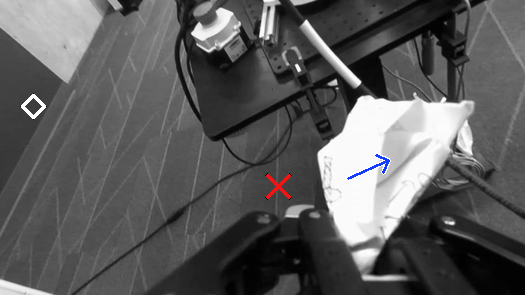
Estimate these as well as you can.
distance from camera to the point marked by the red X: 1.4 meters
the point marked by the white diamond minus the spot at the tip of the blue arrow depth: 2.1 meters
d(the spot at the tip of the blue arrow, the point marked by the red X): 1.2 meters
